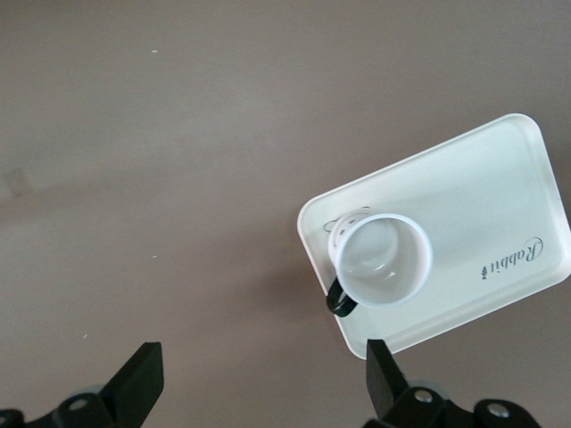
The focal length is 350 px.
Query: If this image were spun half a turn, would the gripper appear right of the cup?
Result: yes
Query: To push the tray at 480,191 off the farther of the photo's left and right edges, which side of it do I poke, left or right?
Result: right
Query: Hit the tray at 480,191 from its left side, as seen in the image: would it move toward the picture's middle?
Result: no
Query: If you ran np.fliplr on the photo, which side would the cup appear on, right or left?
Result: left
